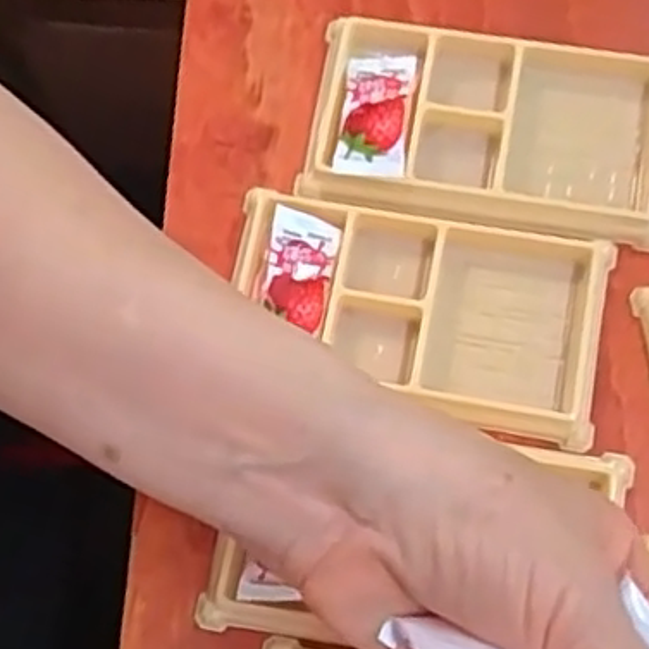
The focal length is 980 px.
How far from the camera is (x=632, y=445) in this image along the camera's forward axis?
341 millimetres

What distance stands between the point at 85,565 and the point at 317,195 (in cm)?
28.3

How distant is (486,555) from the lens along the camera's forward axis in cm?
23.1

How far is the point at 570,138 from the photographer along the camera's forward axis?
0.39 m

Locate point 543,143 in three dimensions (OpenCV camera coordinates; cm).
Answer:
(8.7, -7.0, 39.3)

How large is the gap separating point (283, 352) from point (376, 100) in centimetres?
16.0

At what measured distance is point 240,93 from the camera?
0.41m

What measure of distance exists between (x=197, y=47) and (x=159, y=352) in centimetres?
19.6

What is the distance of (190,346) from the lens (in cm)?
25.7

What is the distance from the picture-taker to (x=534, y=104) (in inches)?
15.46

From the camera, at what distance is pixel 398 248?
372 millimetres

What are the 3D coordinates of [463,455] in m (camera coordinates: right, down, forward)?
(0.035, 0.033, 0.242)

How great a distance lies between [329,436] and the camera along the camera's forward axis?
0.25 m

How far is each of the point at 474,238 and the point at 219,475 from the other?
0.15 m

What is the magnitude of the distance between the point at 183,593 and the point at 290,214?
14.2 centimetres

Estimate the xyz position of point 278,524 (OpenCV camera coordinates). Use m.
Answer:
(-0.012, 0.053, 0.254)

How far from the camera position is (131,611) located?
33.2 centimetres
